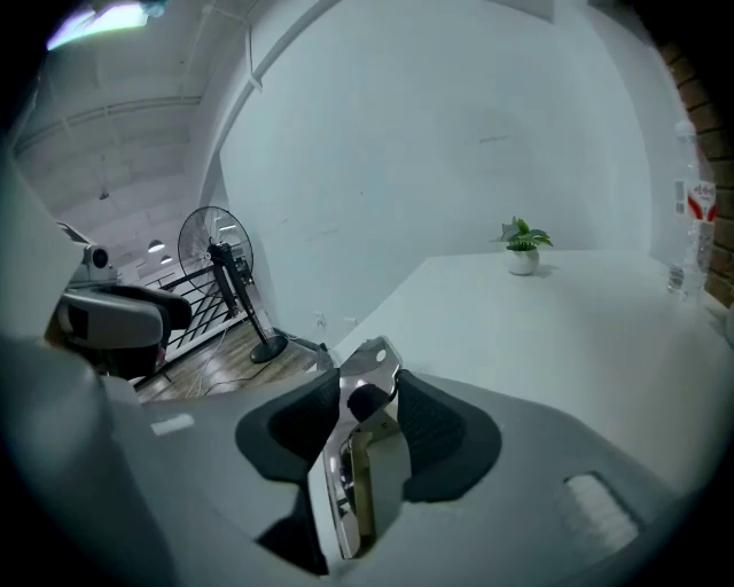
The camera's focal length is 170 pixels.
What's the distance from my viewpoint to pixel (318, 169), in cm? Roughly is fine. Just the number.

66

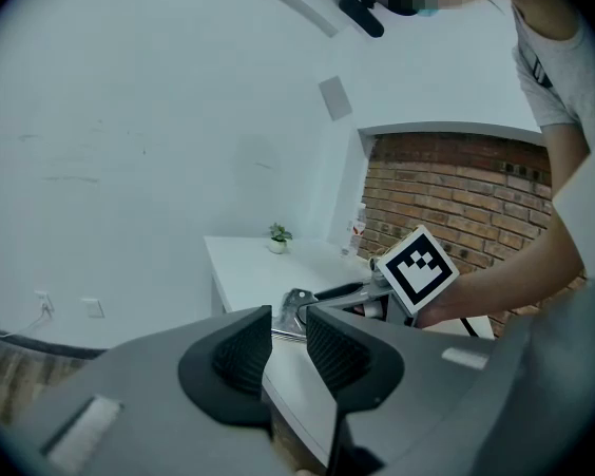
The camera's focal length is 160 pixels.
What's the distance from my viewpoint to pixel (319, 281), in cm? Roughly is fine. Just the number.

40

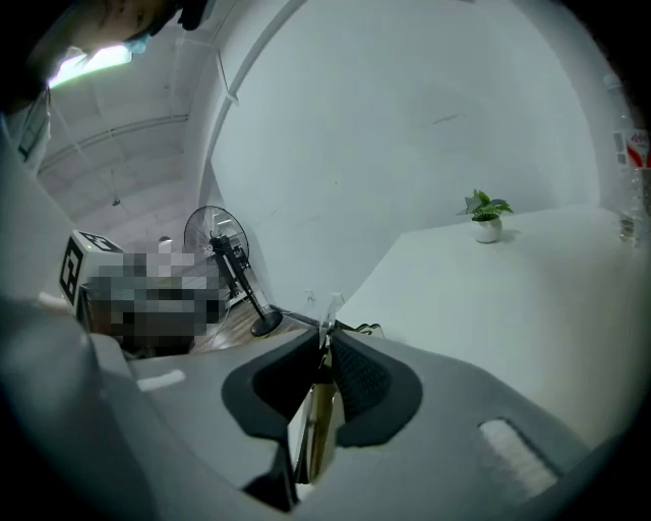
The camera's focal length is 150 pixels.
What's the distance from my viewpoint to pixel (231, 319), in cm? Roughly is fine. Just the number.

212

